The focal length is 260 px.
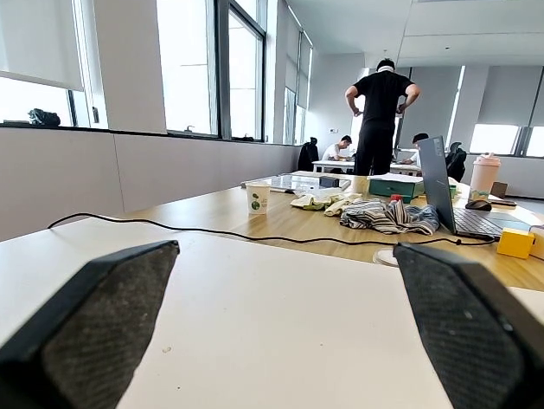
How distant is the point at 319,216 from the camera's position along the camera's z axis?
73.0cm

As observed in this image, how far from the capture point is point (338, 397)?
188mm

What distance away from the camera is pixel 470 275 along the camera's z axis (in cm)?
5.8

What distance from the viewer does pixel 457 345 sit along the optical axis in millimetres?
58

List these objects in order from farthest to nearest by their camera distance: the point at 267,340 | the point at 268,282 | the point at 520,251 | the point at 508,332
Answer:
the point at 520,251 → the point at 268,282 → the point at 267,340 → the point at 508,332

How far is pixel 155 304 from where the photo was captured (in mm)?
77

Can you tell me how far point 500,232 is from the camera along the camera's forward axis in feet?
1.99

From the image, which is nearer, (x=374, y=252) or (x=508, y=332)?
(x=508, y=332)

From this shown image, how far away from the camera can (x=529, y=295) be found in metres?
0.33

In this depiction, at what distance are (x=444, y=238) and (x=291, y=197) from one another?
514 millimetres

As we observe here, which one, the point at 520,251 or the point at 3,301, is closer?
the point at 3,301

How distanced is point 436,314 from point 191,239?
0.46m

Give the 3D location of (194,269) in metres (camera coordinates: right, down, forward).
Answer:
(-0.113, 0.094, 0.378)

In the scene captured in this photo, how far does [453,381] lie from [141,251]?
3.42 inches

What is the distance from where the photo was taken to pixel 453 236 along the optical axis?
23.93 inches

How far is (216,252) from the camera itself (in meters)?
0.43

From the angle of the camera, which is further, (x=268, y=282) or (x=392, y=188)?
(x=392, y=188)

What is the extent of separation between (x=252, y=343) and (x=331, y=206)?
586mm

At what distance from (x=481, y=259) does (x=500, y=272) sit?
0.05 m

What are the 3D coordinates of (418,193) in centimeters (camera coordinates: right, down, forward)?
(58.9, -4.2, 104.4)

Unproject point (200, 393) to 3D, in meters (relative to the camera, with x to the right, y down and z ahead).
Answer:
(-0.054, 0.143, 0.190)

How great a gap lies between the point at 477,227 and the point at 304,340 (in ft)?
2.06

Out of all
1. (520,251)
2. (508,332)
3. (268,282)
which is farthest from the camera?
(520,251)
